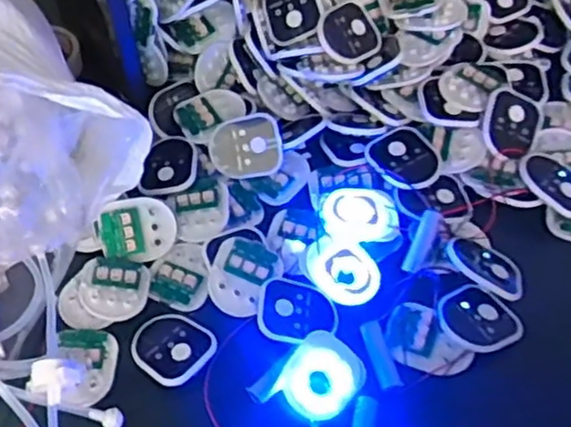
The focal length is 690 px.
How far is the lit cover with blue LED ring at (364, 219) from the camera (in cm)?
52.9
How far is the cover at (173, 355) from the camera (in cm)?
47.9
